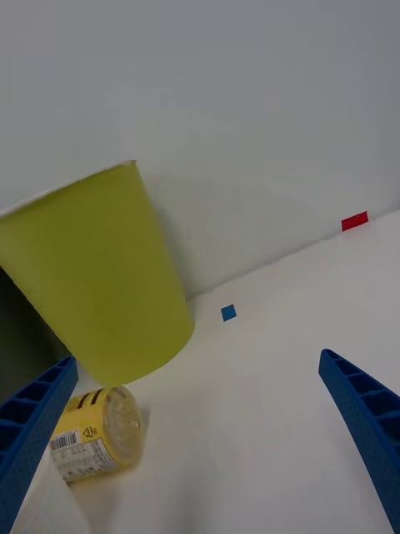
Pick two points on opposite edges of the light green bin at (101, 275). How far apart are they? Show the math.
Real size ≈ 16.4 cm
Edge pixels: (36, 310), (168, 254)
Apparent size = √((168 - 36)² + (310 - 254)²) = 143 px
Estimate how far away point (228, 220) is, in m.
0.52
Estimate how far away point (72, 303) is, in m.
0.34
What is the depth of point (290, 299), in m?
0.41
